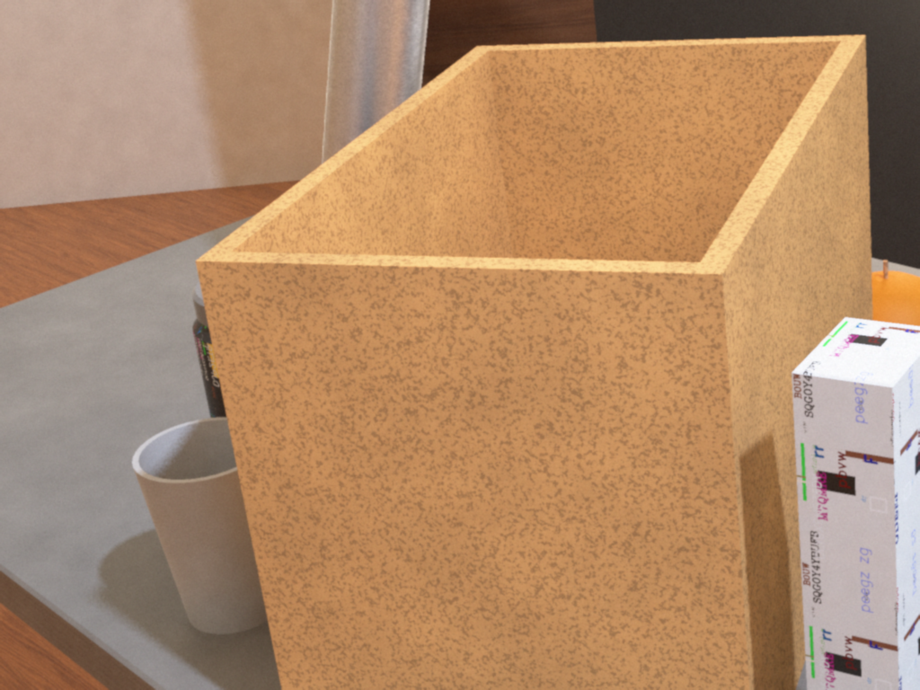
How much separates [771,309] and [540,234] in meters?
0.287

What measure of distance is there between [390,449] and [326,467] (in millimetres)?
30

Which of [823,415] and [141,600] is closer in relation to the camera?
[823,415]

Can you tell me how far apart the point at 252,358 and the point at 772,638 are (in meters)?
0.228

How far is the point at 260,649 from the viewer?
0.778m

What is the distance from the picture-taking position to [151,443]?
792 millimetres

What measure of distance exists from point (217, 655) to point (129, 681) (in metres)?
0.045

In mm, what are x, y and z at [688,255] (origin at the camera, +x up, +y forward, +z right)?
(47, 869, 119)

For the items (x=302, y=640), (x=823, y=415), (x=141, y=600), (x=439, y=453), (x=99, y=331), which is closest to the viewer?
(x=823, y=415)

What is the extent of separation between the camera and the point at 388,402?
0.618m

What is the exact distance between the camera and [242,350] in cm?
63.3

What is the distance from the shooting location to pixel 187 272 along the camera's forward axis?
1.258 m

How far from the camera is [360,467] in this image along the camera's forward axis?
2.086ft

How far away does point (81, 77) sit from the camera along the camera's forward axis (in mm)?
3425

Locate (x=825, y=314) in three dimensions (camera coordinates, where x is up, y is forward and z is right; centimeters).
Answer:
(1.4, 72.8, 15.9)

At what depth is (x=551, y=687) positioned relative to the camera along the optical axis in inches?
25.49

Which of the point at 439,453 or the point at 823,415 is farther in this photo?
the point at 439,453

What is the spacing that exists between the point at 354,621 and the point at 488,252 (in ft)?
0.869

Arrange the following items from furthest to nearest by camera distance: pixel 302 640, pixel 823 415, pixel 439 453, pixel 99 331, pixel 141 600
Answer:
pixel 99 331 → pixel 141 600 → pixel 302 640 → pixel 439 453 → pixel 823 415

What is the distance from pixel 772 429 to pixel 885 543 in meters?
0.091

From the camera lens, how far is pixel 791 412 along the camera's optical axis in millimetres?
665

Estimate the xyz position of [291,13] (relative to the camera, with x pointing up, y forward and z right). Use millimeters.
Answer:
(662, 3336, -337)

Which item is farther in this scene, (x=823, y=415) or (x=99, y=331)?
(x=99, y=331)
